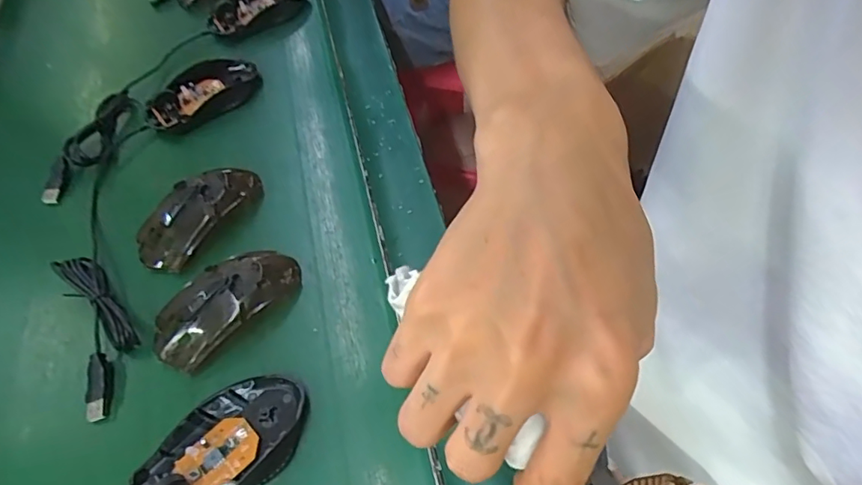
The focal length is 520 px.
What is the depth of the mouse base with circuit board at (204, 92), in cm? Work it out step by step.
Opposite edges: (148, 119), (256, 66)
Real size ~ 11.9 cm
Apparent size = sqrt((256 - 148)**2 + (119 - 66)**2) = 120 px
Distance from the camera = focal length * real size / apparent size = 520 * 11.9 / 120 = 51.6 cm
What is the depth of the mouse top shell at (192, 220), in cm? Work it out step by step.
Opposite edges: (146, 267), (251, 170)
Real size ~ 11.8 cm
Apparent size = sqrt((251 - 146)**2 + (267 - 170)**2) = 143 px
Distance from the camera = focal length * real size / apparent size = 520 * 11.8 / 143 = 42.9 cm
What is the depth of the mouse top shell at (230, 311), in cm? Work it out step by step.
Opposite edges: (159, 360), (290, 256)
Real size ~ 12.2 cm
Apparent size = sqrt((290 - 159)**2 + (360 - 256)**2) = 167 px
Distance from the camera = focal length * real size / apparent size = 520 * 12.2 / 167 = 38.0 cm
